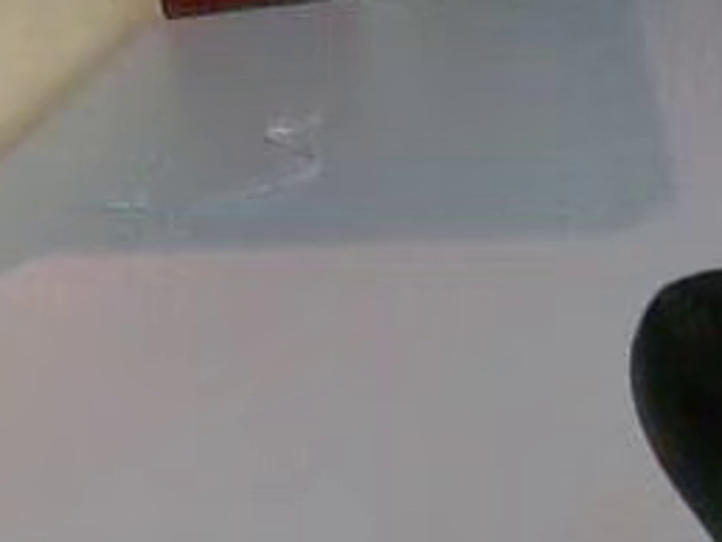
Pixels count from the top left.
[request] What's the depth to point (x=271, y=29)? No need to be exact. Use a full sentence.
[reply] In camera coordinates, point (x=271, y=29) has a depth of 720mm.
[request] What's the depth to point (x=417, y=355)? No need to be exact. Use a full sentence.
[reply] In camera coordinates, point (x=417, y=355) has a depth of 345mm.
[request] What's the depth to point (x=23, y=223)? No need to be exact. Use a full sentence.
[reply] In camera coordinates, point (x=23, y=223) has a depth of 482mm.
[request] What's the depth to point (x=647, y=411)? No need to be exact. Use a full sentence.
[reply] In camera coordinates, point (x=647, y=411) has a depth of 106mm.
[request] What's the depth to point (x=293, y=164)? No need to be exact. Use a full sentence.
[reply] In camera coordinates, point (x=293, y=164) has a depth of 500mm.
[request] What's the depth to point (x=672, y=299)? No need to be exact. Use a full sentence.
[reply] In camera coordinates, point (x=672, y=299) has a depth of 101mm.
